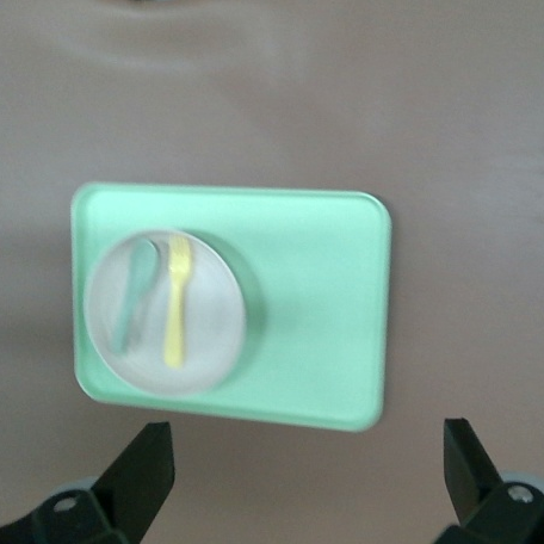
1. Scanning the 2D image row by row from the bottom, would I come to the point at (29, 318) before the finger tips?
no
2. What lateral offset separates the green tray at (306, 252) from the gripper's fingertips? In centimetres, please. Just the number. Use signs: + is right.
-2.3
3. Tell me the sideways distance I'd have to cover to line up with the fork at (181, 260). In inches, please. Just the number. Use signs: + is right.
-6.7
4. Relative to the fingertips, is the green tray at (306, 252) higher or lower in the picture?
higher
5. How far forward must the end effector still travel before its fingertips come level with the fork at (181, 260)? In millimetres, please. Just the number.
382
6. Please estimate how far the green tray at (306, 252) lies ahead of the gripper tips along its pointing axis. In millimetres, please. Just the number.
360
